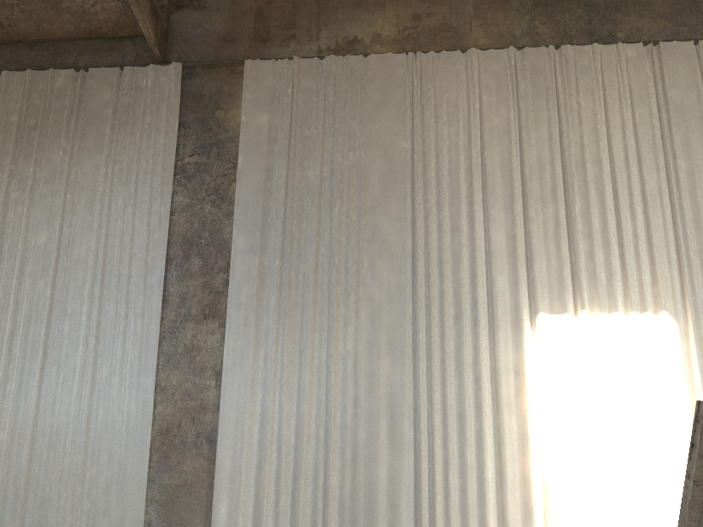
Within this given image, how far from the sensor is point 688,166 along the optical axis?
10647 millimetres

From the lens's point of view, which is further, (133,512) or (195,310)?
(195,310)

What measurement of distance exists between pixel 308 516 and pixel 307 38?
24.1ft

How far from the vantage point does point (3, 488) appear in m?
9.44

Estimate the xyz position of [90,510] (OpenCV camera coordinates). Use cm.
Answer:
(-333, 314, 928)

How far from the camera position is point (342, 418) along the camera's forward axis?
31.3ft

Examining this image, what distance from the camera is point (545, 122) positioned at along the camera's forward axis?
1111cm

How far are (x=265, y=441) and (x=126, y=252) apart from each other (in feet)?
11.3

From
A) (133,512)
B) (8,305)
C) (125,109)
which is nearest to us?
(133,512)

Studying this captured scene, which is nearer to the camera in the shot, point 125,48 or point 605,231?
point 605,231

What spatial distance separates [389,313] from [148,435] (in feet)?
11.7

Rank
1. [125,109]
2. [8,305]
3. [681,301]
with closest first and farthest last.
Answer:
[681,301] → [8,305] → [125,109]

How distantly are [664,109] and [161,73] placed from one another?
751 cm

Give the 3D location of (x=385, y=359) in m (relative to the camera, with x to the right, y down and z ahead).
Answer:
(0.45, 1.26, 9.82)

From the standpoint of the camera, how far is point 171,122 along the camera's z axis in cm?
1159

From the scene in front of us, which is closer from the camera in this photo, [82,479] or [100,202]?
[82,479]

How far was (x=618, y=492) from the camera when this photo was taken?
892 cm

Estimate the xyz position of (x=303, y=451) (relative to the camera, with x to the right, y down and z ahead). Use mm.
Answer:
(-607, 2381, 9330)

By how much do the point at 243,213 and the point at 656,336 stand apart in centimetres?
585

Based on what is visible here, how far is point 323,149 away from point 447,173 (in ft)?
6.05

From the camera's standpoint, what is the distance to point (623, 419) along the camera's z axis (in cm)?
928

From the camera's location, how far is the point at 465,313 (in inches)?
393

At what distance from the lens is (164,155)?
1136cm
